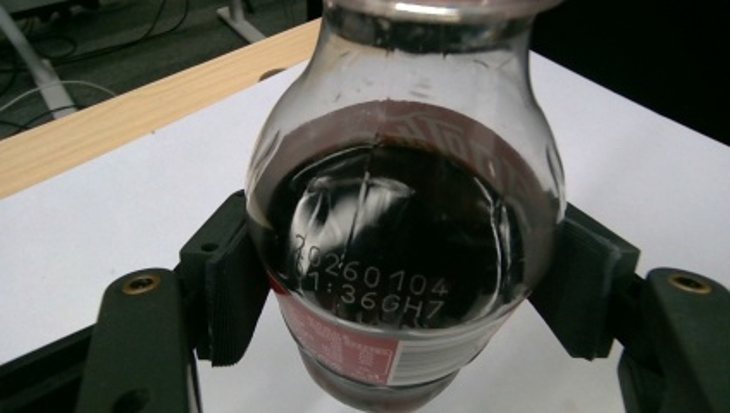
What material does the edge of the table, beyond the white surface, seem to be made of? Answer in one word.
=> Wood
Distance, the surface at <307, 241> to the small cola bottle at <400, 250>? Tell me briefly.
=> Straight line: 0.7 inches.
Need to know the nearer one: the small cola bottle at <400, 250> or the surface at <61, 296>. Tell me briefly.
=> Pretty sure it's the small cola bottle at <400, 250>.
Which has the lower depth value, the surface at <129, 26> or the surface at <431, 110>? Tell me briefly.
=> That would be the surface at <431, 110>.
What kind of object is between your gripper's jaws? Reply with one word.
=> Bottle
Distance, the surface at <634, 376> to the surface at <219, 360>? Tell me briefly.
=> I'd say 3.2 inches.
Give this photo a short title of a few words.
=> Gripper holding a dark drink
